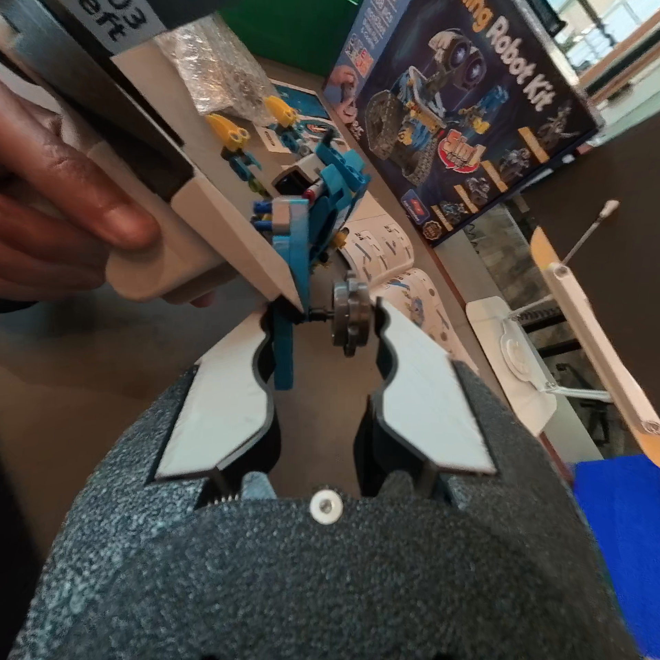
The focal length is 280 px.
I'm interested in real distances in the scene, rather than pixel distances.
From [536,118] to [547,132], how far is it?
0.063ft

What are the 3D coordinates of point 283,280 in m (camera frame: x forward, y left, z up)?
(0.116, 0.020, 0.021)

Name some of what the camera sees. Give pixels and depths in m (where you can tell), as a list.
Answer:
- open instruction booklet (385,250): 0.358 m
- bench (89,357): 0.171 m
- grey gear (348,314): 0.115 m
- blue brick assembly (296,257): 0.124 m
- crumpled clear bag (218,67)
- dark kit box (460,118): 0.356 m

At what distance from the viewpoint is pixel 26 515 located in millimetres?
135

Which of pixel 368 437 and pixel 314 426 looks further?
pixel 368 437

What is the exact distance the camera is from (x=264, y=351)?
10.0 cm

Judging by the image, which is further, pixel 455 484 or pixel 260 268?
pixel 260 268

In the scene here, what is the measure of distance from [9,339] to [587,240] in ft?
1.73

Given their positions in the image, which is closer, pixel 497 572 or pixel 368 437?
pixel 497 572

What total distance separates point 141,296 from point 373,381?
0.739 ft

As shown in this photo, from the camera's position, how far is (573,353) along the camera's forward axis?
2671 millimetres

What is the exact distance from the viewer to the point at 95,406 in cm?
16.4

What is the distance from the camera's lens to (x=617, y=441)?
2.31 metres

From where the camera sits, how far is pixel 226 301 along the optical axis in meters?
0.23

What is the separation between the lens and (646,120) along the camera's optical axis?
0.31m

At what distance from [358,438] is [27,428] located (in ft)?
0.72

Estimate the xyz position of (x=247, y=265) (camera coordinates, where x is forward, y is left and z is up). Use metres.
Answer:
(0.107, 0.032, 0.025)

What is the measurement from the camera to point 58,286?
0.13 m
